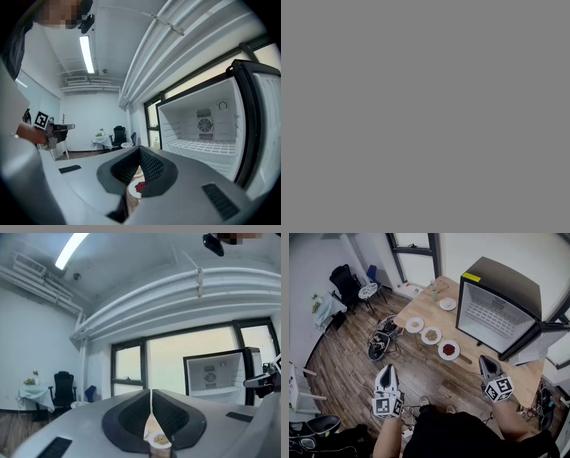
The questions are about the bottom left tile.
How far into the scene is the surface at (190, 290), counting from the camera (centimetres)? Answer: I'd estimate 79.5 centimetres.
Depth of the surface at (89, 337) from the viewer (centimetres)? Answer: 218.2 centimetres.
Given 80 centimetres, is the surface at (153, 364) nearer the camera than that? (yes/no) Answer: No.
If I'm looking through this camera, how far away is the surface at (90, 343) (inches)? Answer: Its depth is about 88.1 inches.
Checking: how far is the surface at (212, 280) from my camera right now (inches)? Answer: Maybe 24.4 inches.
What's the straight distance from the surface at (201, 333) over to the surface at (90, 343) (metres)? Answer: Roughly 2.659 metres in a straight line.
